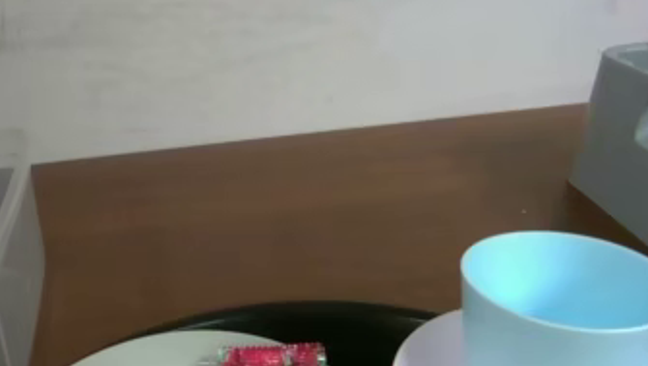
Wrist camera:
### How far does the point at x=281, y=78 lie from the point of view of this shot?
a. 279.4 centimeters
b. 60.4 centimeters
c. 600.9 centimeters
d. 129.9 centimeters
b.

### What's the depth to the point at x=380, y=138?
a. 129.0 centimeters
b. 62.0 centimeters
b.

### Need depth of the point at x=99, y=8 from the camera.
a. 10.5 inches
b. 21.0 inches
b.

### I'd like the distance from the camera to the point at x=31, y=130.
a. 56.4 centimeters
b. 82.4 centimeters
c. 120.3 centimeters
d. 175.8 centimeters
a.

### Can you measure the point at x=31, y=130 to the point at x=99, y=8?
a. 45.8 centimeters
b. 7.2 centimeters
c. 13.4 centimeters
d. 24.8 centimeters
c.

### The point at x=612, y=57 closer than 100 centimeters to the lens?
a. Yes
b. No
a.

